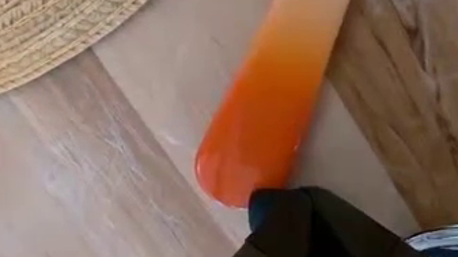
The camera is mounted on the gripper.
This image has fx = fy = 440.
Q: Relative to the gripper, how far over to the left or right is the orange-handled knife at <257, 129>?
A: left 14 millimetres
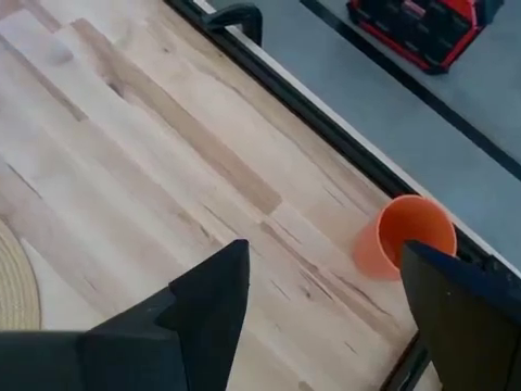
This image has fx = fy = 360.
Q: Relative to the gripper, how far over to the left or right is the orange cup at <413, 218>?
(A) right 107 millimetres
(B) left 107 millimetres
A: A
